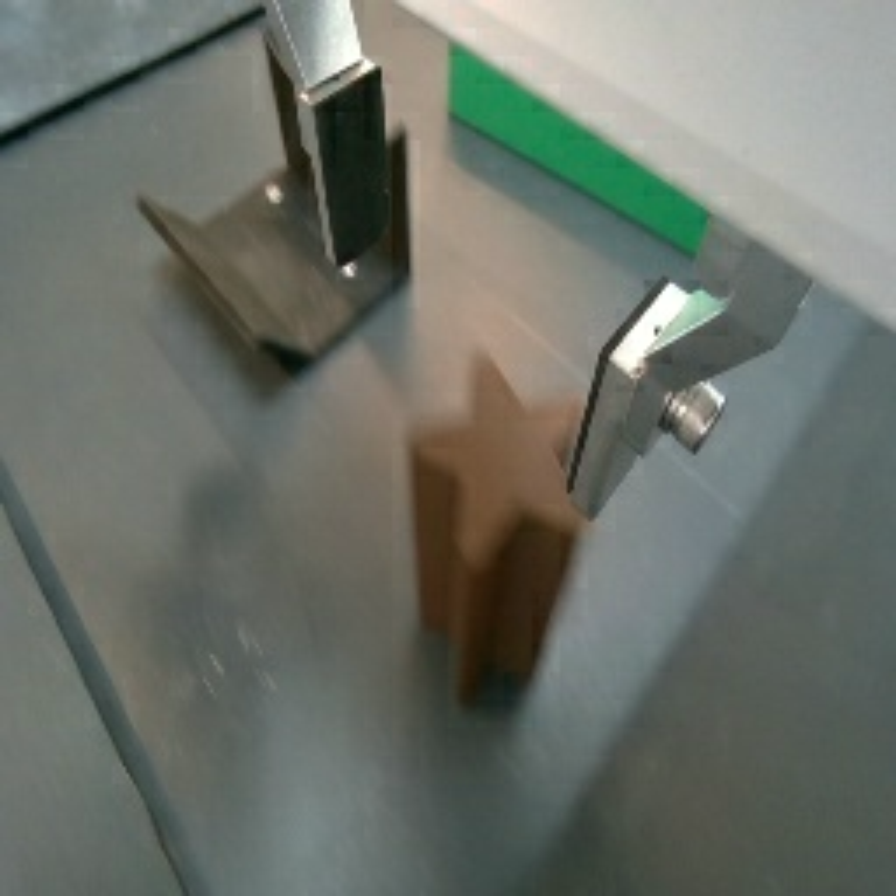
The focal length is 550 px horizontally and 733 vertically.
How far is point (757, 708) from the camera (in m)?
0.18
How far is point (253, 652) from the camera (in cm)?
23.3
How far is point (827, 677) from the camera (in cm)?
17.5
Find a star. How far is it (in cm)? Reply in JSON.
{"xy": [498, 526], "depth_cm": 14.6}
